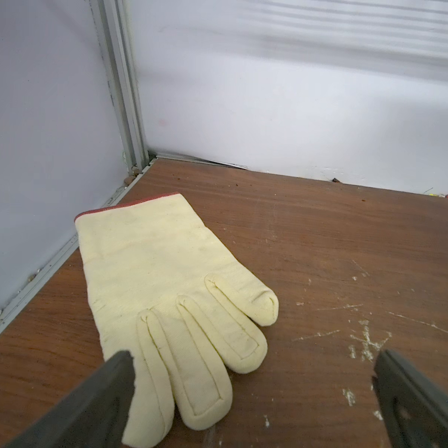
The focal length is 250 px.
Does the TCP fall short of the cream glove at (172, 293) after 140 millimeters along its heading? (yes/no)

no

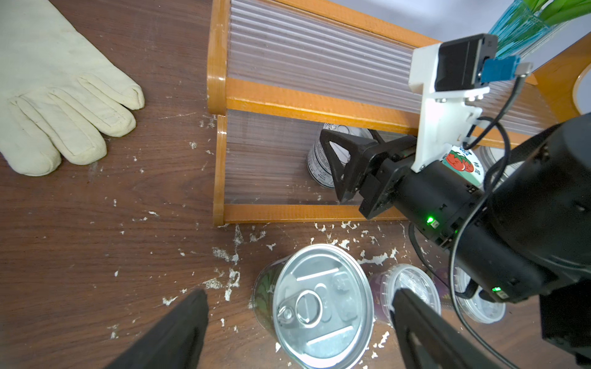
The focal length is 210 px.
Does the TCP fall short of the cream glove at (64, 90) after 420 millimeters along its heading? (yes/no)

no

